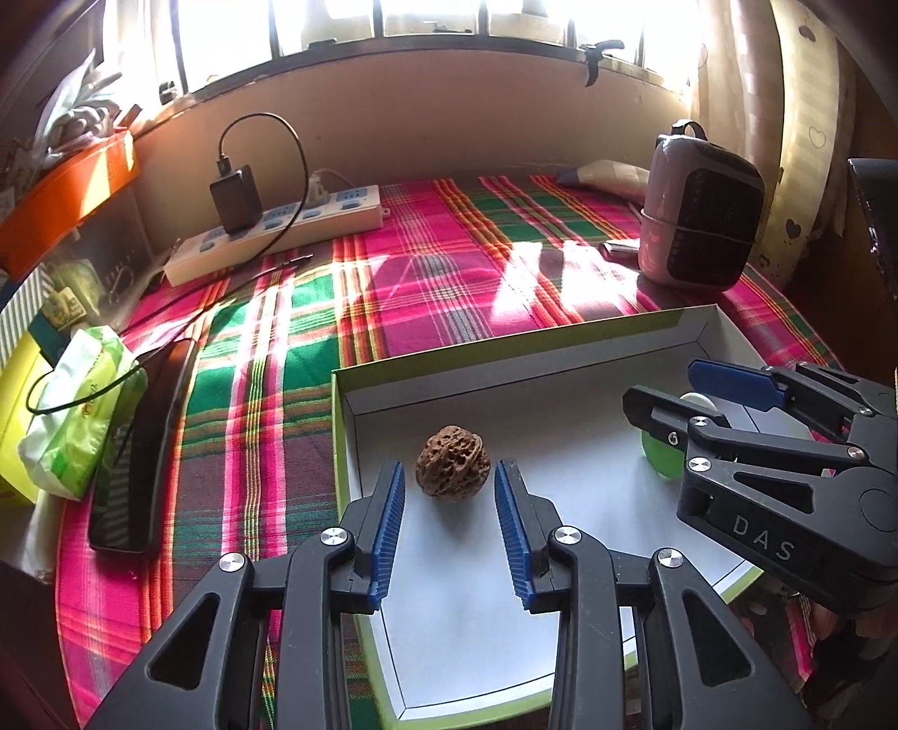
[request] Tell me the width of the brown wrinkled walnut in the real world. A rough figure will do. Tell me briefly.
[reply] The brown wrinkled walnut has a width of 28 mm.
[request] The brown wrinkled walnut and the phone near <157, 383>: which of them is farther from the lens? Use a full sentence.
[reply] Comparing how far the brown wrinkled walnut and the phone near <157, 383> are from the camera, the farther is the phone.
[request] Could you work out the distance between the phone near <157, 383> and the brown wrinkled walnut near <453, 462>? A rough figure will do. Use a full sentence.
[reply] distance from the phone near <157, 383> to the brown wrinkled walnut near <453, 462> is roughly 223 mm
